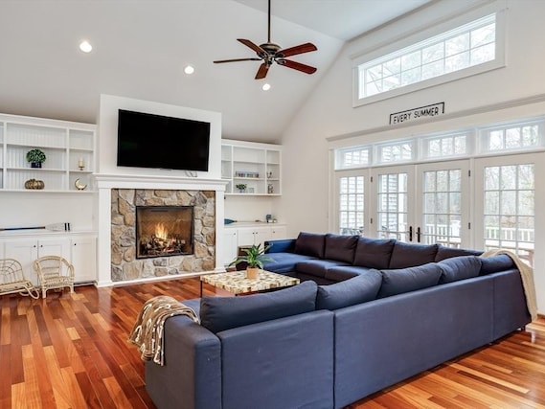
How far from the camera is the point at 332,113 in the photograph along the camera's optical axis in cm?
728

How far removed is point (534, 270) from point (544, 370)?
1.87 m

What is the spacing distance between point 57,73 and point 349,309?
5561mm

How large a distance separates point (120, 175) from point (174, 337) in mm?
4541

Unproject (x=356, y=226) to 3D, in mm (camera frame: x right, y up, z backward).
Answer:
(1593, -417, -6927)

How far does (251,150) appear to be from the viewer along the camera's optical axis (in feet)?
27.9

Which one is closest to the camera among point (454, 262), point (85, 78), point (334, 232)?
point (454, 262)

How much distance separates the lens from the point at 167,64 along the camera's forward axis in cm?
604

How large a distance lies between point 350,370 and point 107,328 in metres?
2.83

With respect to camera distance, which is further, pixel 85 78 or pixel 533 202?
pixel 85 78

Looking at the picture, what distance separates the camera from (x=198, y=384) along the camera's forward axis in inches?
73.1

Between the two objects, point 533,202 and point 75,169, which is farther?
point 75,169

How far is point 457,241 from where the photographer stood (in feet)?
17.6

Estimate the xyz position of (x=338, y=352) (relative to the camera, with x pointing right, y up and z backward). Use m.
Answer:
(0.43, -0.96, -2.38)

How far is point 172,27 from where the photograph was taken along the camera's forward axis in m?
5.51

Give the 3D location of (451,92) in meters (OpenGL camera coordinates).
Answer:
(2.61, 1.63, -5.34)

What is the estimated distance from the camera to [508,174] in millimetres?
4788

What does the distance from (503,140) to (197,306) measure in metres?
4.45

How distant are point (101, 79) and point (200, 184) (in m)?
2.37

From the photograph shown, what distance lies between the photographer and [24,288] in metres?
5.45

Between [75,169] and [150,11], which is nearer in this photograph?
[150,11]

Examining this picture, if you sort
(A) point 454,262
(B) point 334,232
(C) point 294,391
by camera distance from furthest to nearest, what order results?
(B) point 334,232 → (A) point 454,262 → (C) point 294,391

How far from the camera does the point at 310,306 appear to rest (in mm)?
2405
